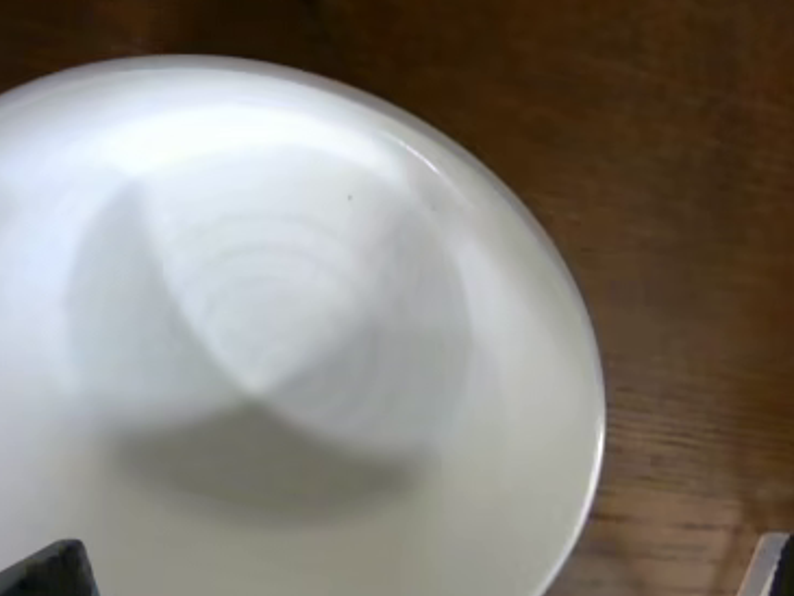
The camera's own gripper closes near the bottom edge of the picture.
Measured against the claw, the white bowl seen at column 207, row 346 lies left.
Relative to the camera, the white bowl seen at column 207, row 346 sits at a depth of 6.2 in.
